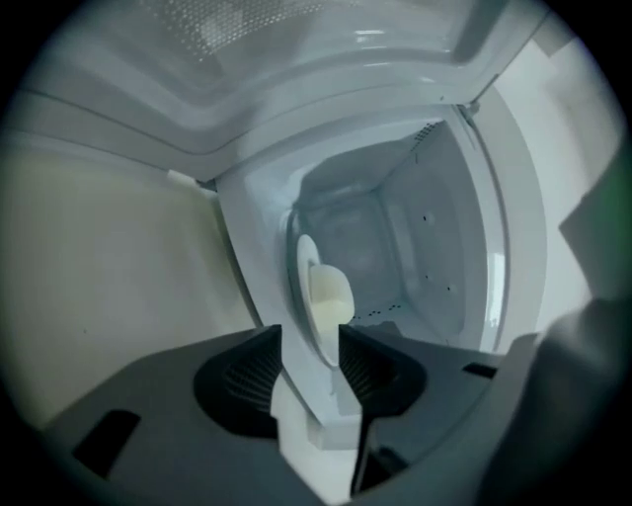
For this photo, is the food at column 331, row 295 or the spot at column 213, row 161 closer to the camera?
spot at column 213, row 161
What depth would a depth sensor at the camera report for the spot at column 327, row 143, in inches? No need to be exact.
4
Is the spot at column 332, row 375 out past 3 in from the camera? Yes or no?
Yes.
How much more depth does the spot at column 366, row 202 have than the spot at column 232, row 182, in inches? No need to be exact.
9
From this vantage point, how far off is the spot at column 380, row 190, in inches? No need to be exact.
12
How far would I have to move to get from the food at column 331, row 295 to the spot at column 380, row 190 in a straight line, in inches? No need to be exact.
11
The spot at column 369, row 194 — depth, in inches? No need to be exact.
12
